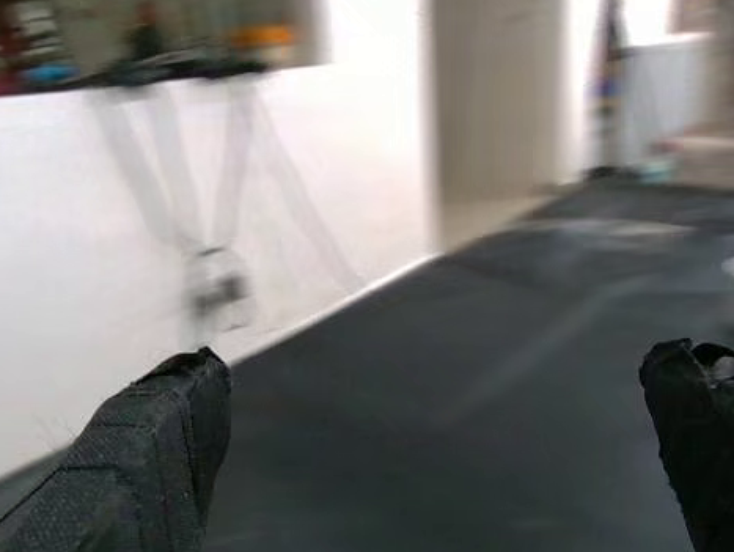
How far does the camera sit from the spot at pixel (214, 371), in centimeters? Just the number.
9.7
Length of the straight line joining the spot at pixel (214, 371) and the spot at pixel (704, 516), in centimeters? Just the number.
7.2
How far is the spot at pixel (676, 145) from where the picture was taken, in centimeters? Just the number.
103.5
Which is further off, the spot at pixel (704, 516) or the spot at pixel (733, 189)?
spot at pixel (733, 189)
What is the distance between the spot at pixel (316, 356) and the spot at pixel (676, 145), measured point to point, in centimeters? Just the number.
86.7
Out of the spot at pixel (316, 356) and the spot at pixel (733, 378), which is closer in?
spot at pixel (733, 378)
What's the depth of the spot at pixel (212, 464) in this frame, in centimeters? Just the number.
9.1
